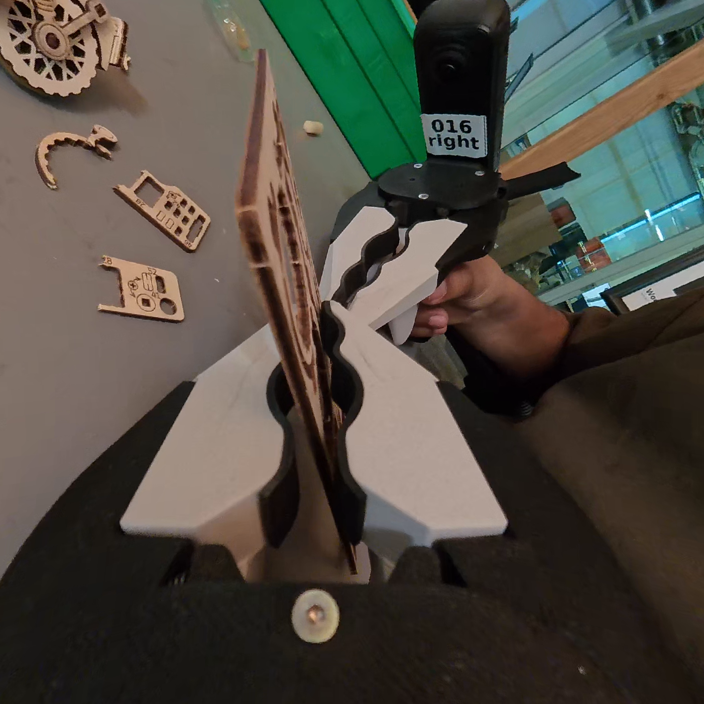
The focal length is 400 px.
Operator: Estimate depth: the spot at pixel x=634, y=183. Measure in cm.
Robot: 517.3 cm
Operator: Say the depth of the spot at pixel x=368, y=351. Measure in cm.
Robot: 10.7 cm
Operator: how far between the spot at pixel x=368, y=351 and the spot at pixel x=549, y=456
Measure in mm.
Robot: 220 mm
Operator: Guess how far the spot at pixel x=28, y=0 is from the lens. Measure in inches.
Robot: 4.6 in
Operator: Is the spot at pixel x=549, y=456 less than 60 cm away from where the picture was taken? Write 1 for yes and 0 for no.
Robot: 1
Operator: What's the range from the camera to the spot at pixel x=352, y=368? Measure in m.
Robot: 0.101 m
